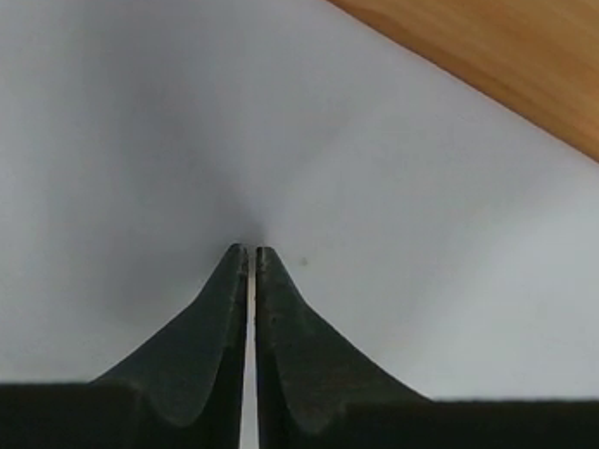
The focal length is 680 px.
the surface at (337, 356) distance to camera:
9 cm.
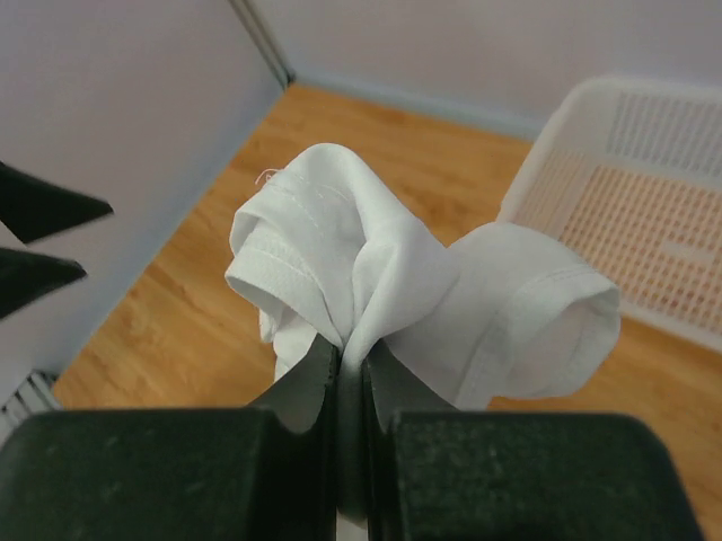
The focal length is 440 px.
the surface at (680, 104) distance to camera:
46 cm.
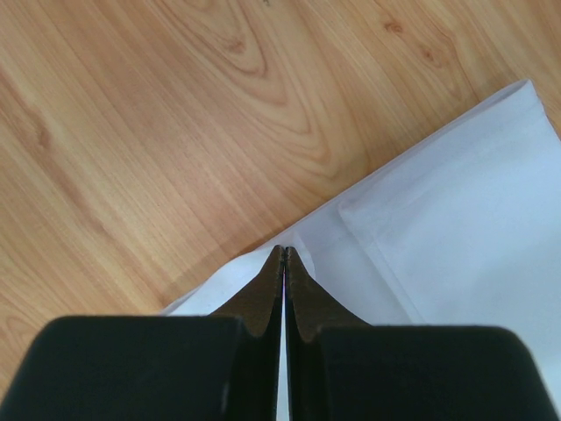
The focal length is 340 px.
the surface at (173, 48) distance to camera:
17 cm.
